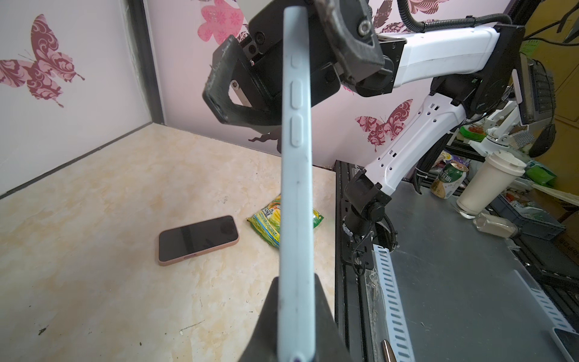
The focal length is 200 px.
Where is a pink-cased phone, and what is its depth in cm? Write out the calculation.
Pixel: (197, 240)
Endpoints: (191, 223), (200, 255)
Size in pixels = sqrt((200 - 191)^2 + (255 - 223)^2) = 33 px
Physical size ≈ 7.1 cm
Depth = focal length * physical size / size in pixels = 200 * 7.1 / 33 = 43.0 cm
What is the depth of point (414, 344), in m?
0.34
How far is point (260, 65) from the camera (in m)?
0.16
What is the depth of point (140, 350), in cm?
28.0
